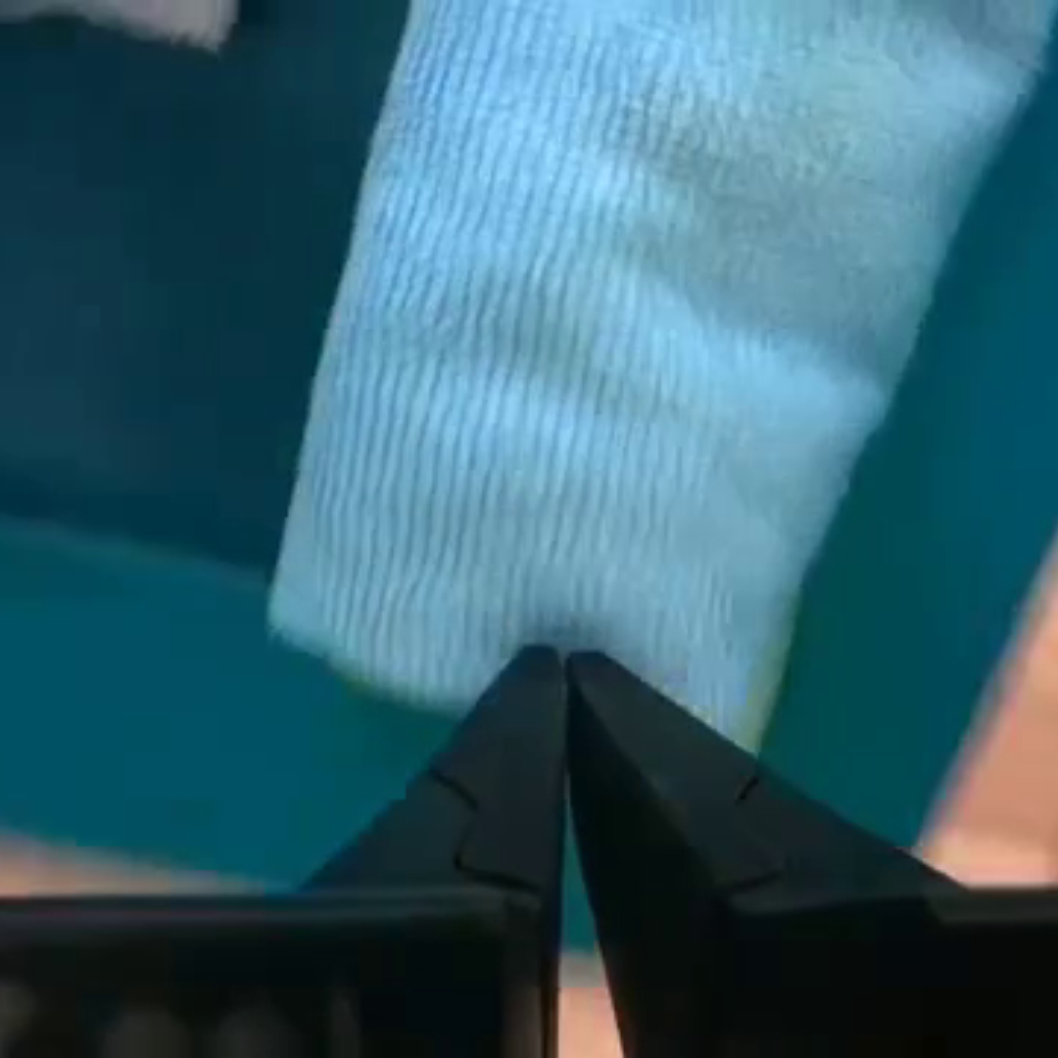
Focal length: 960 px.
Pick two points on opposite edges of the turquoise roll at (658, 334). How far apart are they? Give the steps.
Real size ≈ 7.6 cm
Edges: (348, 260), (894, 391)
Size in pixels = √((894 - 348)² + (391 - 260)²) = 561 px
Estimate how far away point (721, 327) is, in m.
0.117
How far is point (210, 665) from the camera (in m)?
0.171
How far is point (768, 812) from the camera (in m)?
0.068
